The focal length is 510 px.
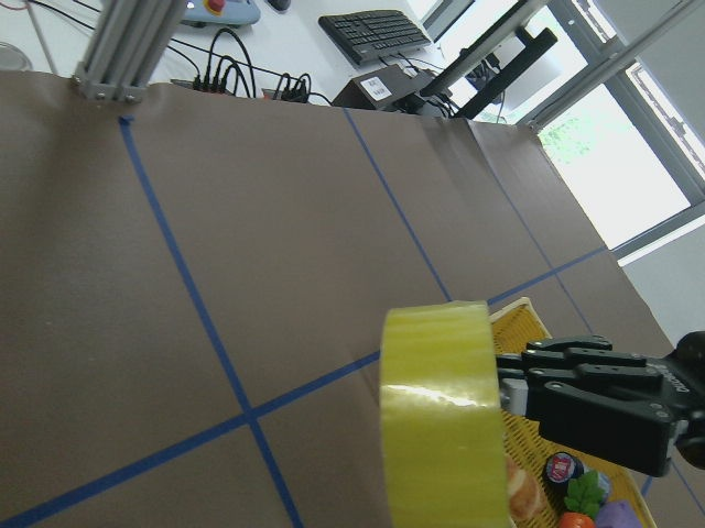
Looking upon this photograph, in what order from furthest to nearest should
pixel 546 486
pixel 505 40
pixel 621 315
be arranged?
pixel 621 315, pixel 505 40, pixel 546 486

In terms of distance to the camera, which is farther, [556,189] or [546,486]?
[556,189]

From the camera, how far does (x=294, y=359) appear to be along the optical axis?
547 mm

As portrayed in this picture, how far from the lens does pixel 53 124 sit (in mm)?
501

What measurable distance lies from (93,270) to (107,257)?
0.062 ft

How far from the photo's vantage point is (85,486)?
37.2cm

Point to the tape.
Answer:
(441, 440)

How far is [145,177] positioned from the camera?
21.28 inches

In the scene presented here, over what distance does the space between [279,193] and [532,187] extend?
2.582 ft

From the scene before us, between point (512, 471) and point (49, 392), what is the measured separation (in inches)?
19.00

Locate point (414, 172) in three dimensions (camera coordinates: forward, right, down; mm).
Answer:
(910, 111, -168)

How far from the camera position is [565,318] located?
3.283ft

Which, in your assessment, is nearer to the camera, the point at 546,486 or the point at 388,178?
the point at 546,486

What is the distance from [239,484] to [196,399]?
8.2cm

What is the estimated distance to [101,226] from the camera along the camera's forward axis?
482mm

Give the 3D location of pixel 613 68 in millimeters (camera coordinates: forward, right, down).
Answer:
(1287, 657, -499)

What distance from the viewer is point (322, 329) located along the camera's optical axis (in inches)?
23.25

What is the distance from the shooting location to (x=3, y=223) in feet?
1.400
